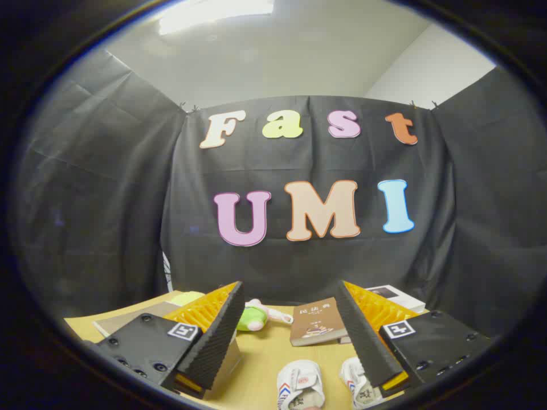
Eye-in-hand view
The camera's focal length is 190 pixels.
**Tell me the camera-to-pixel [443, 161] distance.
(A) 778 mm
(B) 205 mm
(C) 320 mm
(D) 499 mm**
A

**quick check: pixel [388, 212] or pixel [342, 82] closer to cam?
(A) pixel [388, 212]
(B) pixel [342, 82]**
A

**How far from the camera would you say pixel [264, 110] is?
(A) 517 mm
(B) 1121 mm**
B

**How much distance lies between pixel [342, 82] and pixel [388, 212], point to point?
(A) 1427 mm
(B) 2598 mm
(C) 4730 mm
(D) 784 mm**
A

